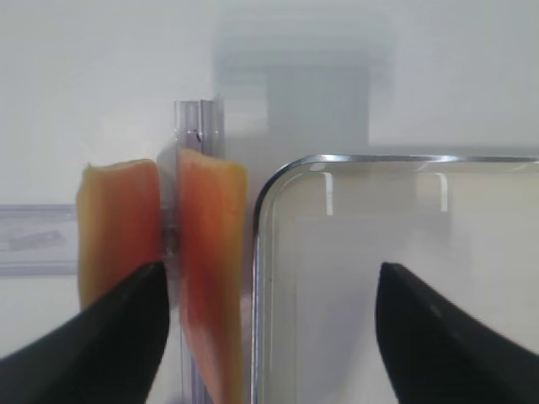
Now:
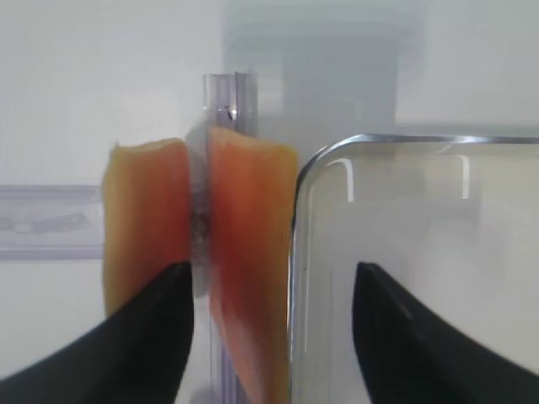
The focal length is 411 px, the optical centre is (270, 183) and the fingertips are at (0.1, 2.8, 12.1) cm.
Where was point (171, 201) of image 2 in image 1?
[139, 215]
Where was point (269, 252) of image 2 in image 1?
[229, 265]
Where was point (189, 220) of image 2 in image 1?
[159, 235]
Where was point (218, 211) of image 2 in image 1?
[185, 226]
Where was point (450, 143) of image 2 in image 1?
[426, 162]
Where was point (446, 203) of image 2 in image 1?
[420, 216]
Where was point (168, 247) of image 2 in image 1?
[136, 257]
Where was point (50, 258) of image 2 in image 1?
[27, 274]
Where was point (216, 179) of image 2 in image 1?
[183, 197]
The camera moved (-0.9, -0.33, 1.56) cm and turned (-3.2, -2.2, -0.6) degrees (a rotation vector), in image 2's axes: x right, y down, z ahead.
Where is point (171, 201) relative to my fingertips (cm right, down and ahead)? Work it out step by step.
Match in image 1: (139, 215)
Lens distortion: small
With the camera's turn undone = (139, 215) rotated by (3.2, 2.2, 0.6) degrees = (156, 190)
Disparity in x = 156 - 171 = -15 px
Pixels from centre = 156 - 270 = -114 px
Depth = (focal length * move right - pixels from centre * move ahead) / disparity = (411 * (-0.9) - (-114) * 1.56) / (-15) = (-369.9 - (-177.84)) / (-15) = -192.06 / (-15) = 12.8 cm
Right of the camera = (x - centre x) * depth / focal length = (171 - 270) * 12.8 / 411 = -3.1 cm
Down from the camera = (y - centre y) * depth / focal length = (201 - 183) * 12.8 / 411 = 0.6 cm
From the fingertips = (right, down, depth) - fingertips = (-3.1, 0.6, 12.8) - (0.1, 2.8, 12.1) = (-3.2, -2.2, 0.7) cm
Is that point where the fingertips would close? no
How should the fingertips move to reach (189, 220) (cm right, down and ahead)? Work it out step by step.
Match in image 1: (159, 235)
Lens distortion: small
With the camera's turn undone = (159, 235) rotated by (3.2, 2.2, 0.6) degrees = (176, 210)
Disparity in x = 176 - 189 = -13 px
Pixels from centre = 176 - 270 = -94 px
Depth = (focal length * move right - pixels from centre * move ahead) / disparity = (411 * (-0.9) - (-94) * 1.56) / (-13) = (-369.9 - (-146.64)) / (-13) = -223.26 / (-13) = 17.2 cm
Right of the camera = (x - centre x) * depth / focal length = (189 - 270) * 17.2 / 411 = -3.4 cm
Down from the camera = (y - centre y) * depth / focal length = (220 - 183) * 17.2 / 411 = 1.5 cm
From the fingertips = (right, down, depth) - fingertips = (-3.4, 1.5, 17.2) - (0.1, 2.8, 12.1) = (-3.5, -1.3, 5.1) cm
Is that point where the fingertips would close? no
